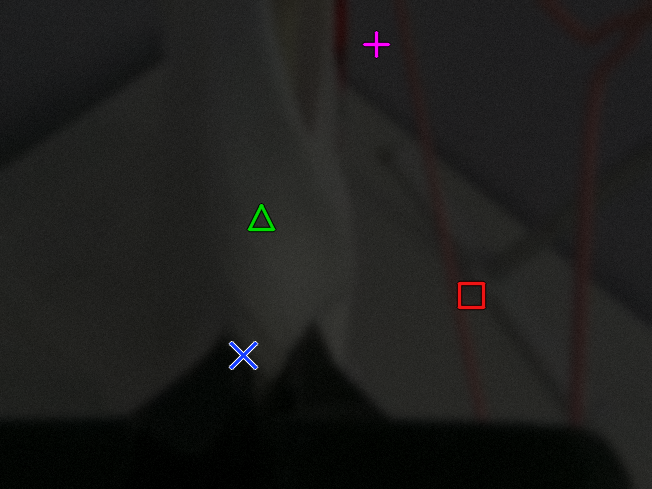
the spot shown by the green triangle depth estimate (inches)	5
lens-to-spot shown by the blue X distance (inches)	4
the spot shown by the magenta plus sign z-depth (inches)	26
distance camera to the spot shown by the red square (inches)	25
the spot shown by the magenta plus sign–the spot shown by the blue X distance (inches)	24
